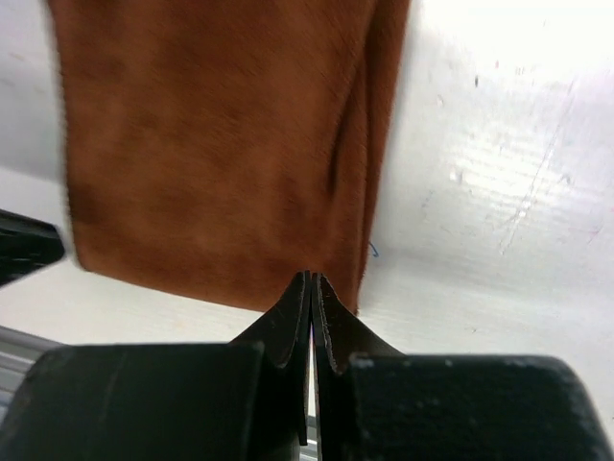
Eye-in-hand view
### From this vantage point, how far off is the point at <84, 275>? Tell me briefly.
230 millimeters, roughly.

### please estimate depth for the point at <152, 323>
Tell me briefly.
Maybe 236 millimeters.

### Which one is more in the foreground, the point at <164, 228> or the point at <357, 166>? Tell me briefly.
The point at <357, 166>, I think.

